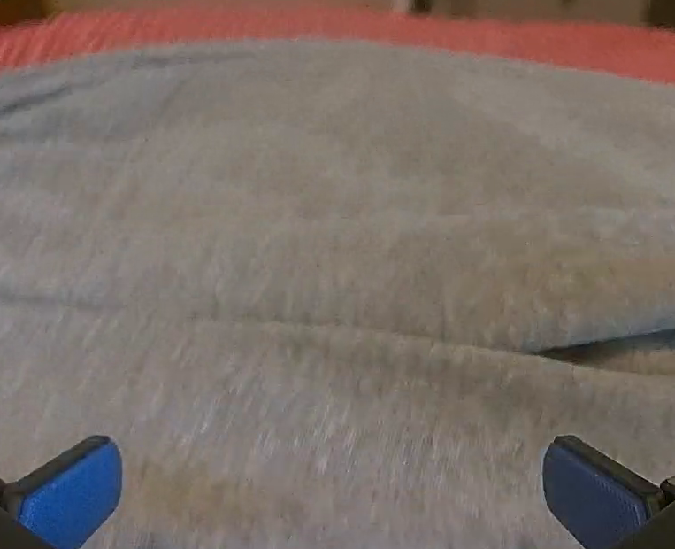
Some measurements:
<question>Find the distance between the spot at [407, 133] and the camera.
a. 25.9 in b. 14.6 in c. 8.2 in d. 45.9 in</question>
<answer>b</answer>
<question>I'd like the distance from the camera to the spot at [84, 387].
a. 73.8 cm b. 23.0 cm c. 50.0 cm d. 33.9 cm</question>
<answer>b</answer>
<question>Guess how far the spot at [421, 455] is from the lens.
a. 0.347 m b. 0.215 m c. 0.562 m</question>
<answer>b</answer>
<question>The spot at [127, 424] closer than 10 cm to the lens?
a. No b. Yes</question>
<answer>a</answer>
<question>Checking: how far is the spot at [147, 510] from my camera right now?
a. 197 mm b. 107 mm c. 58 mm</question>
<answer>a</answer>
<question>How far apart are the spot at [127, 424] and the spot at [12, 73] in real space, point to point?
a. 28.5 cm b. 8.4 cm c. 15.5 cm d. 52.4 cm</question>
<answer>a</answer>
